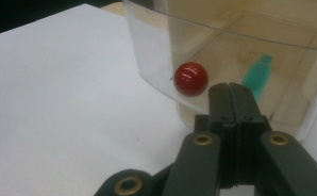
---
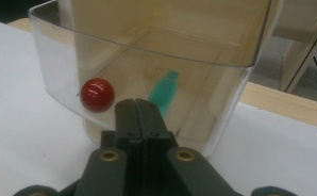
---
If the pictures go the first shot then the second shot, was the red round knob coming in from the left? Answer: No
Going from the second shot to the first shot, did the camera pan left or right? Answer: Left
